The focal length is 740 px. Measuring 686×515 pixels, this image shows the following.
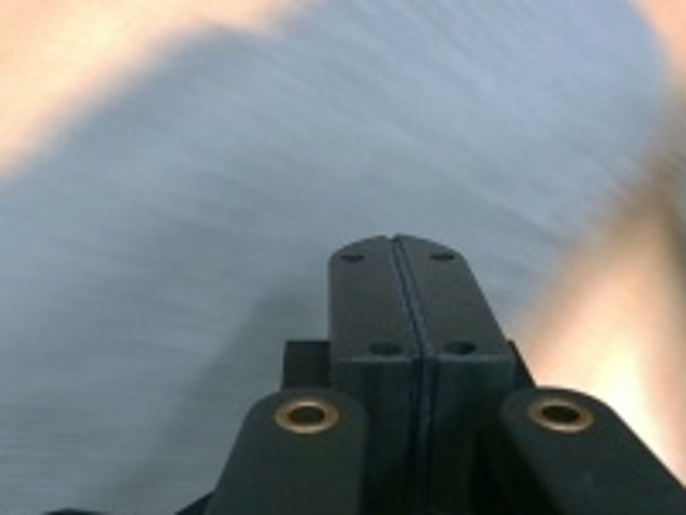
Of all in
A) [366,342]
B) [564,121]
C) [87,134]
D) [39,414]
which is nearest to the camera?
[366,342]

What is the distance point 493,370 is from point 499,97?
118 mm

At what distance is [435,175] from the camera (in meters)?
0.173

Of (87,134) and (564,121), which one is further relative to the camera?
(564,121)

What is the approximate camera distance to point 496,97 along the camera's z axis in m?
0.186

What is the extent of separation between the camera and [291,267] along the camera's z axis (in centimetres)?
15.7

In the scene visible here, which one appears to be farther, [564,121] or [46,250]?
[564,121]

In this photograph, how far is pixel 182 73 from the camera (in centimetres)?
17.6

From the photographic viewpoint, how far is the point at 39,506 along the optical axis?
5.09 inches

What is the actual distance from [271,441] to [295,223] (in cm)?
9.4

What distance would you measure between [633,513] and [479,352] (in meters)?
0.028

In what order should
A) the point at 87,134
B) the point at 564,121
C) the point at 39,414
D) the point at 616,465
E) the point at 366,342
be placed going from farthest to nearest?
the point at 564,121
the point at 87,134
the point at 39,414
the point at 366,342
the point at 616,465

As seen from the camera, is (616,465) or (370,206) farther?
(370,206)

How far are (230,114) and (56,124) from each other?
0.125 ft

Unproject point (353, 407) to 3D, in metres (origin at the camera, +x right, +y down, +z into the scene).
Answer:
(0.001, 0.016, 0.077)

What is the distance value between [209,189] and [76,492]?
0.068 m

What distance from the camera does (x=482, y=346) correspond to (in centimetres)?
8.5

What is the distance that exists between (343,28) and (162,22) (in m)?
0.044

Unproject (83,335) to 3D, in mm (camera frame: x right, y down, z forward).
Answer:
(-51, 16, 145)

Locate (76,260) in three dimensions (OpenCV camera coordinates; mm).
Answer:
(-54, 1, 151)

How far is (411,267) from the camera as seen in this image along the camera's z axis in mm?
109

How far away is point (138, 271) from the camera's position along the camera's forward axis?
0.499 feet

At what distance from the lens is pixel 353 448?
0.070 metres
